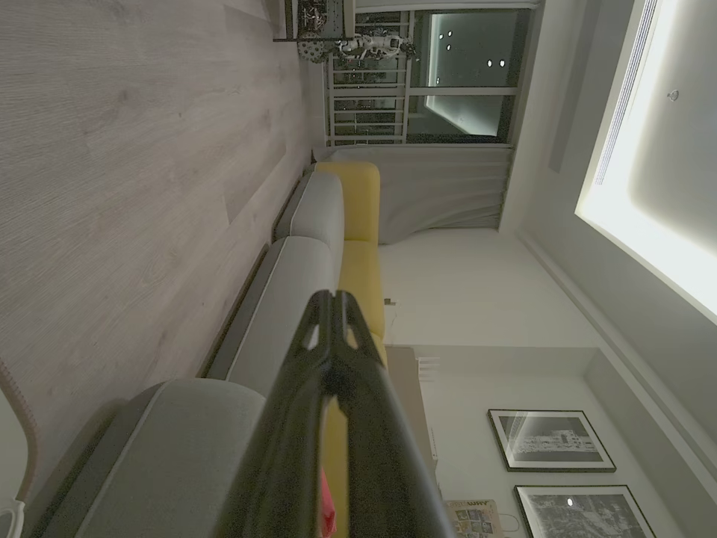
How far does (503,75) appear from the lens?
3796 mm

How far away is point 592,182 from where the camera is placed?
10.130 feet

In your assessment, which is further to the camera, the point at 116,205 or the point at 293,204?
the point at 293,204

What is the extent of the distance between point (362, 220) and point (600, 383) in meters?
2.141

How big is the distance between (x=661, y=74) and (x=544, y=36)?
44.34 inches

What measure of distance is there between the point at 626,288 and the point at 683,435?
1078 mm

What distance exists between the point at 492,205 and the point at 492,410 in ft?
7.903

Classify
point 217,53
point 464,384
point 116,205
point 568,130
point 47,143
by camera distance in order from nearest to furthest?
point 47,143 → point 116,205 → point 217,53 → point 464,384 → point 568,130

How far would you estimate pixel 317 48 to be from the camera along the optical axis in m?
2.823

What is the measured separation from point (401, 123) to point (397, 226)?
1121mm

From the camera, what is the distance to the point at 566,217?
3473 millimetres

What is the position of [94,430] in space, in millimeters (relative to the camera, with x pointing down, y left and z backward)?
(310, 506, -669)

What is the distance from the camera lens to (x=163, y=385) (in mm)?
709

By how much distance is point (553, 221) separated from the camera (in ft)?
12.044

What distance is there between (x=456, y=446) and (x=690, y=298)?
1.638m

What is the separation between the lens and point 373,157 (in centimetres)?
376.6

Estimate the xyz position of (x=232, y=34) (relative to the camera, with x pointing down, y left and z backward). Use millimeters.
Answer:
(-919, 494, -1357)

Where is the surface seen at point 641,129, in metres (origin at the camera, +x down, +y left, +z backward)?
(-1.060, -2.151, -2.749)

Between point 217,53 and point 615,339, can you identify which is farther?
point 615,339

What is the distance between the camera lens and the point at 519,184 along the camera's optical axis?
3.968 m

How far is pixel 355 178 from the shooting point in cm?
307.2

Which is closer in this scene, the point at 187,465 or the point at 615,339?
the point at 187,465

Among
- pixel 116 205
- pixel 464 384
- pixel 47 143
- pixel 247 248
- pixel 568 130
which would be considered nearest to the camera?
pixel 47 143
